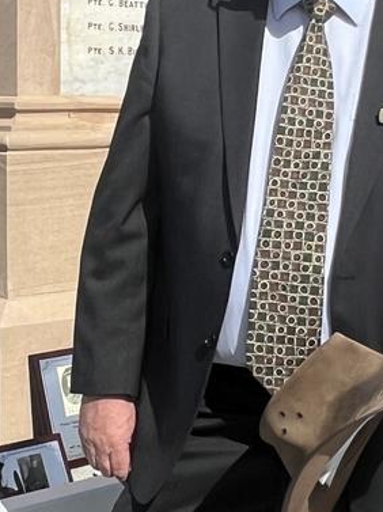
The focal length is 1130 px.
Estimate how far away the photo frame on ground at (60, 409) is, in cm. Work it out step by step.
Endpoints: (59, 351), (70, 469)
True size: about 37.2 cm
Apparent size = sqrt((70 - 59)^2 + (469 - 351)^2) = 119 px
Depth = focal length * true size / apparent size = 1130 * 37.2 / 119 = 353.2 cm
